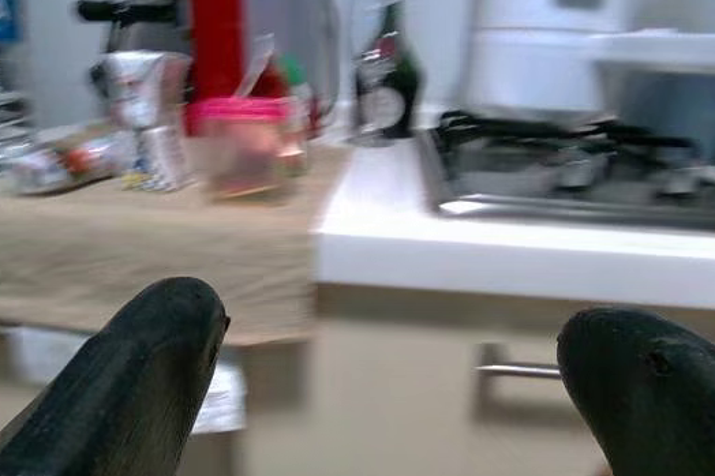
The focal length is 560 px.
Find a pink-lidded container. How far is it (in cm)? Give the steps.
Position in the image: (243, 135)
Opposite edges: (240, 99), (246, 197)
Span in the image = √((246 - 240)² + (197 - 99)²) = 98 px
Physical span ≈ 6.4 cm
Depth = focal length · physical span / span in the image = 560 · 6.4 / 98 = 36.6 cm
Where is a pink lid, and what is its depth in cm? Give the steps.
Position in the image: (234, 108)
Opposite edges: (190, 111), (288, 108)
Span in the image = √((288 - 190)² + (111 - 108)²) = 98 px
Physical span ≈ 6.2 cm
Depth = focal length · physical span / span in the image = 560 · 6.2 / 98 = 35.4 cm
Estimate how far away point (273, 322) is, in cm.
34.8
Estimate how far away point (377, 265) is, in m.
0.348
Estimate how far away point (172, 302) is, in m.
0.085
